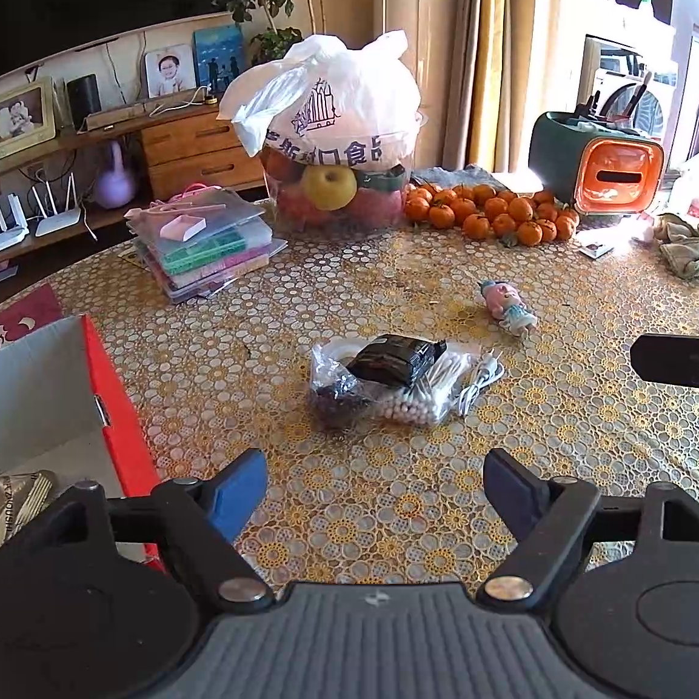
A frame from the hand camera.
Operator: If a robot correctly reported which side of the little pig figurine at (502, 301) the black packet at (391, 361) is on, what did it report, left or right?
Robot: Left
Operator: Which side of the black packet at (391, 361) is the inner side, facing the little pig figurine at (502, 301), in the image, right or left?
Robot: Right
